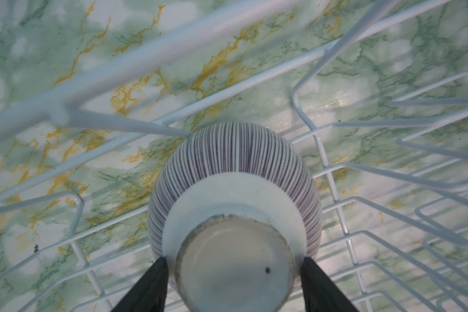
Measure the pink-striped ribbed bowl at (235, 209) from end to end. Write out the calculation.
Actual size ≈ 8.0 cm
Edges: (168, 266), (310, 174)
Size in pixels = √((310 - 168)² + (266 - 174)²) = 169 px
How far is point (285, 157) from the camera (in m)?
0.10
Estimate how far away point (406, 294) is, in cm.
18.2
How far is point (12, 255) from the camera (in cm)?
17.1
